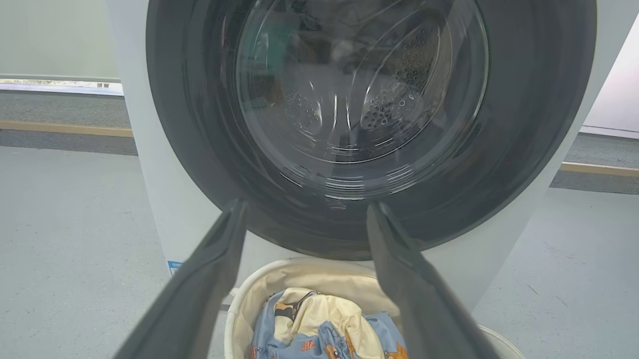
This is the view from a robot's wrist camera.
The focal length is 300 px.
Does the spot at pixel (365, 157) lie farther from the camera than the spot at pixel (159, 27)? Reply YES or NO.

YES

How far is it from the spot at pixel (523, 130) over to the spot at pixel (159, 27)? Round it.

The spot at pixel (523, 130) and the spot at pixel (159, 27) are 43 cm apart.

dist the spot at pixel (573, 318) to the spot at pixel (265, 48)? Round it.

The estimated distance from the spot at pixel (265, 48) to the spot at pixel (573, 318) is 88 cm.

